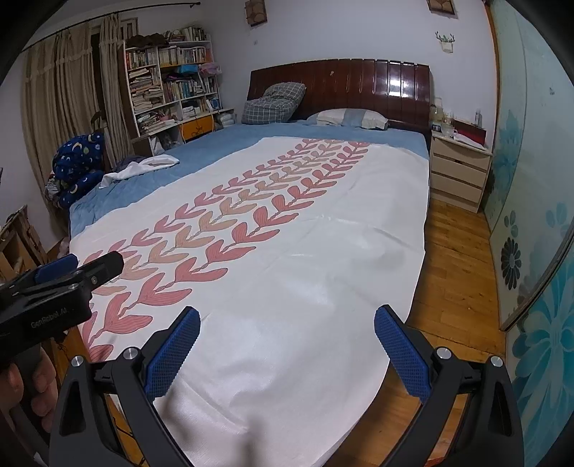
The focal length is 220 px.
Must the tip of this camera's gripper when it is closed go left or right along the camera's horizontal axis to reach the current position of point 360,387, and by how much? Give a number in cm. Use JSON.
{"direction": "right", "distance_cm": 7.1}

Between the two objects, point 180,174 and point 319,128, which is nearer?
point 180,174

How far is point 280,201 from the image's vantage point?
1.694 feet

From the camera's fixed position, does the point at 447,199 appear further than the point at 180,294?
Yes

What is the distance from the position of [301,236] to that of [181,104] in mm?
2380

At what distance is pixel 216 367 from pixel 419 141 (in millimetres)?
1399

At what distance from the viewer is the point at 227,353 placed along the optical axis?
0.656ft

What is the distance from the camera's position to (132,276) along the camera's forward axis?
0.310 m

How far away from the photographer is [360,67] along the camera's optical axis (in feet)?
4.223

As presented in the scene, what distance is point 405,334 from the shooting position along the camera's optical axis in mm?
80

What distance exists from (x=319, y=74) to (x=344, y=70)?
0.229 meters

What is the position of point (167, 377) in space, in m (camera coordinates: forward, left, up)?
(0.068, 0.049, -0.053)

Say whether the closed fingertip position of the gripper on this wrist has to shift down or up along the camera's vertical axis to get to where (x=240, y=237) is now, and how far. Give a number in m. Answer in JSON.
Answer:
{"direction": "up", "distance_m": 0.053}

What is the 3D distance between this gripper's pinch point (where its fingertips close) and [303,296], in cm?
14.4

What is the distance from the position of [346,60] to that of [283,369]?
2.066m

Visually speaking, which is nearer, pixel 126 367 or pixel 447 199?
pixel 126 367

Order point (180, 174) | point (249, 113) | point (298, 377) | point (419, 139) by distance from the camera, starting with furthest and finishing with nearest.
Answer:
1. point (249, 113)
2. point (419, 139)
3. point (180, 174)
4. point (298, 377)

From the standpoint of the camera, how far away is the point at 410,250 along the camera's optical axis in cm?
34.1

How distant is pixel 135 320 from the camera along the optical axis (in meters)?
0.220

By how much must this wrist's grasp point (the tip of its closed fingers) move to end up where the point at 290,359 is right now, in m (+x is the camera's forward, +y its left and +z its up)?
(0.070, -0.001, -0.076)

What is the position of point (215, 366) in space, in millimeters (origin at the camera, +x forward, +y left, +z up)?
(186, 71, -118)

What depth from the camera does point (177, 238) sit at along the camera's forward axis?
1.399 feet

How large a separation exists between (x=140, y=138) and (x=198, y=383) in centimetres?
221.3

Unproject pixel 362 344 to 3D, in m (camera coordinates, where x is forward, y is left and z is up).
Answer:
(0.218, -0.082, -0.109)

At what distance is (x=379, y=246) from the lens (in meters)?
0.349

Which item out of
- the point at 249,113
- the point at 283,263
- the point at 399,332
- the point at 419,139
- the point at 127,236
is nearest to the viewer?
the point at 399,332

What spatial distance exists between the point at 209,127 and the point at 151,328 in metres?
2.336
